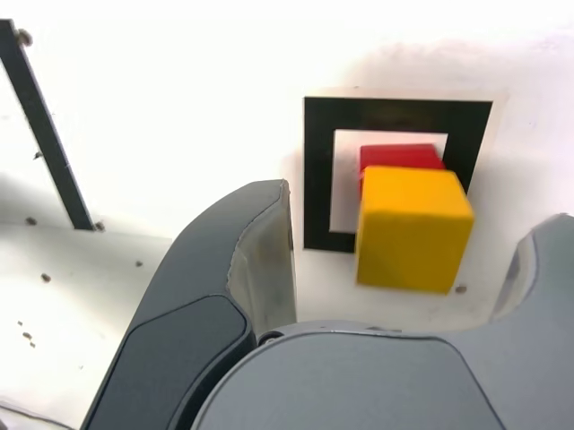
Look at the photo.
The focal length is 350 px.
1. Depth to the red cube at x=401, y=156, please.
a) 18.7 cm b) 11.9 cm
a)
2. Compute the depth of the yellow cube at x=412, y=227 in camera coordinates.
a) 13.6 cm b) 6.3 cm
a)
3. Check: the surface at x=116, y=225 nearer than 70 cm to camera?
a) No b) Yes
b)
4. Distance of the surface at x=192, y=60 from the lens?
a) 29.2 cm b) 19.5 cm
b)
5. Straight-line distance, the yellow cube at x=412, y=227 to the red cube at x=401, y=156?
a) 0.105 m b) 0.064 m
b)
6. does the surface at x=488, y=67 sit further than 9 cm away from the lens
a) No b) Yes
b)
